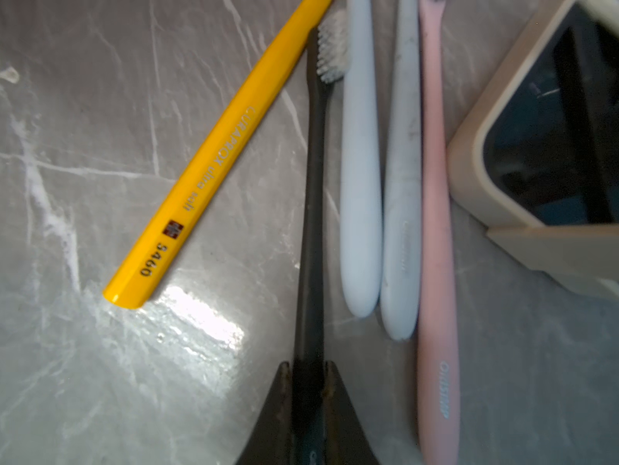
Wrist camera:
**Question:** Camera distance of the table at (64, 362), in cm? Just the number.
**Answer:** 10.2

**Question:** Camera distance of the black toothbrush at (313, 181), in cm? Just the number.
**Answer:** 9.8

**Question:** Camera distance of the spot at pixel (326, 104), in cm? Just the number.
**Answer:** 10.1

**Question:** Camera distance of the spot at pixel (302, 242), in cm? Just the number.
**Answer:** 10.1

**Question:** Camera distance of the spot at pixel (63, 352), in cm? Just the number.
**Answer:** 10.2

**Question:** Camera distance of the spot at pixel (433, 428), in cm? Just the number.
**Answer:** 9.4

